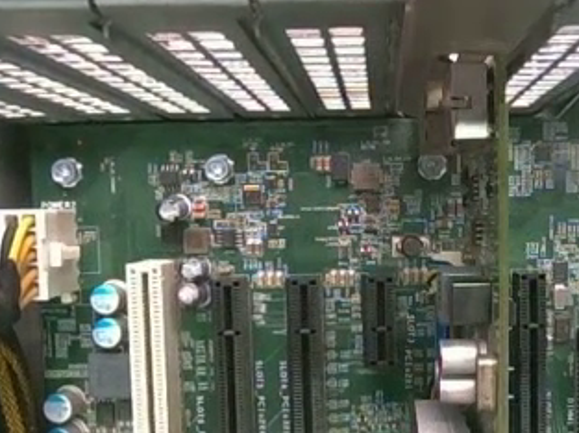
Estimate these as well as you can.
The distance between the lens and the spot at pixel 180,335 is 0.206 metres.
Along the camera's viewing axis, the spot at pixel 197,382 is 0.207 metres out.
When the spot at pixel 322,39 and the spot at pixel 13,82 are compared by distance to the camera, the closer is the spot at pixel 322,39.
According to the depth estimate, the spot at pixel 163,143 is 0.209 metres from the camera.
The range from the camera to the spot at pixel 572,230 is 0.194 metres.
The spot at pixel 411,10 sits 0.099 metres from the camera.
